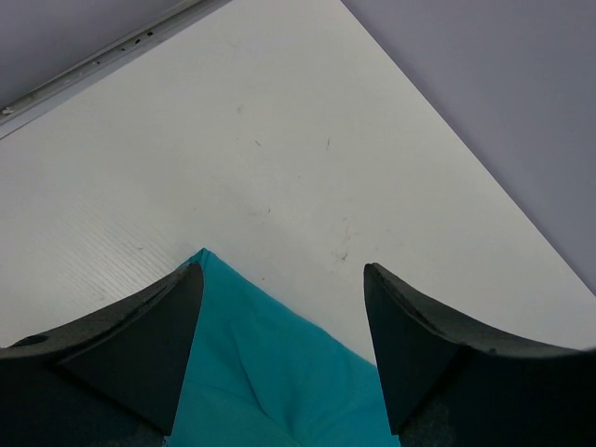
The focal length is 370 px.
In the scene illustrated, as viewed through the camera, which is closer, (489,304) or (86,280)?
(86,280)

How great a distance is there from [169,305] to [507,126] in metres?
0.520

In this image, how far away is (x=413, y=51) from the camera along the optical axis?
1.617 feet

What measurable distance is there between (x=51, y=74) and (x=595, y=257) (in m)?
0.728

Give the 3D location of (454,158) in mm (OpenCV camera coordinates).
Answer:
(225, -98, 517)

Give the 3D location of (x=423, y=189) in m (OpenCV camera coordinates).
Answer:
(0.165, -0.049, 0.474)

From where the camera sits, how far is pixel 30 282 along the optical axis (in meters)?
0.269

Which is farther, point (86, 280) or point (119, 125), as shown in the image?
point (119, 125)

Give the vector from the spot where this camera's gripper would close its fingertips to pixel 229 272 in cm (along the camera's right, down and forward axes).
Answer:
(-5.2, 2.1, 16.6)

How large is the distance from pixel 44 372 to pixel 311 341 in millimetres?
289

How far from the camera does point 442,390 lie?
0.231ft

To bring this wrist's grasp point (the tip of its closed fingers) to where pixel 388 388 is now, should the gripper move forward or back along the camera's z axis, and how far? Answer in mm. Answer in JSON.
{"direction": "back", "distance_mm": 38}

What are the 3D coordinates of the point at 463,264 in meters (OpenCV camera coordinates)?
(0.217, 0.048, 0.473)

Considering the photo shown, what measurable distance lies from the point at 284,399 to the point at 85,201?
23.4cm

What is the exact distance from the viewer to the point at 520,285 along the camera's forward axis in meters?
0.512

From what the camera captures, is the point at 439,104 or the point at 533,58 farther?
the point at 439,104

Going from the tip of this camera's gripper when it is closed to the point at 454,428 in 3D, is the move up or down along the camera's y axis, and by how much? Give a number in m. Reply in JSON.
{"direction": "down", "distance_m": 0.020}

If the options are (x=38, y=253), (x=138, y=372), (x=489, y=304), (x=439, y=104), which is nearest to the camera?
(x=138, y=372)

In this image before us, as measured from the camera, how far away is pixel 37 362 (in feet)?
0.182

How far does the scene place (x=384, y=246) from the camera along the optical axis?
1.388 ft

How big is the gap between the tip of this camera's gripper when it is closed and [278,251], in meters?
0.214

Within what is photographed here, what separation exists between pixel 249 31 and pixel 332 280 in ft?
0.971

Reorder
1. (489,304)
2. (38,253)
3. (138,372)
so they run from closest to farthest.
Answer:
1. (138,372)
2. (38,253)
3. (489,304)

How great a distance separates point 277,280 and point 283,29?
0.990 feet

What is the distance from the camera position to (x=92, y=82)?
1.070 feet

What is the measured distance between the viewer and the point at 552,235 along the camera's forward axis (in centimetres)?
56.1

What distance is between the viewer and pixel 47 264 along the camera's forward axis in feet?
0.907
